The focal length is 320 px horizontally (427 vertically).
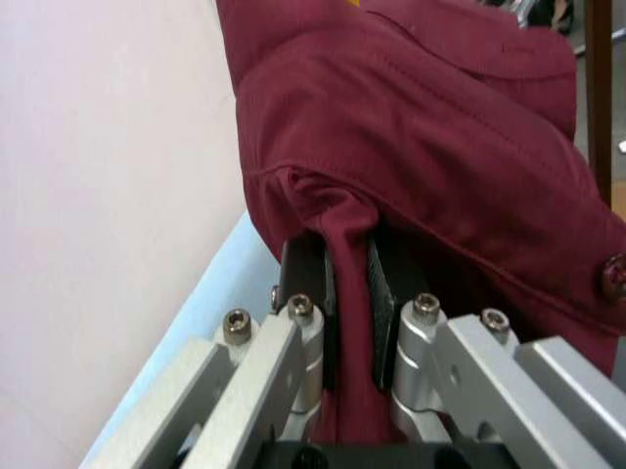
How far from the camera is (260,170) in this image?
140mm

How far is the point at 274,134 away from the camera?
135 mm

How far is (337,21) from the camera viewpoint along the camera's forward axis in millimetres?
130

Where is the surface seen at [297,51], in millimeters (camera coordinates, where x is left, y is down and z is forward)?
(5, -58, 132)

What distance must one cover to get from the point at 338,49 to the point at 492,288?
9.8 cm

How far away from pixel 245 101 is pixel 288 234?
0.169ft

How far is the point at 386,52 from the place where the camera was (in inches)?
4.88

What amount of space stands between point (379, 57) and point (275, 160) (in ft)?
0.169

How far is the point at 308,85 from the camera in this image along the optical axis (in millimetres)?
126

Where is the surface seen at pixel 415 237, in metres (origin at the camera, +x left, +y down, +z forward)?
(-0.043, 0.001, 0.128)

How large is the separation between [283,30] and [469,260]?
0.107 meters

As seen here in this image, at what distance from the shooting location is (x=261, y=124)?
0.138 meters

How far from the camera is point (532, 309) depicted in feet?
0.425

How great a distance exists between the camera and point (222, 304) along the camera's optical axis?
24.72 inches

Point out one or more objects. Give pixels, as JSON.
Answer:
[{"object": "red cloth", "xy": [421, 126]}]
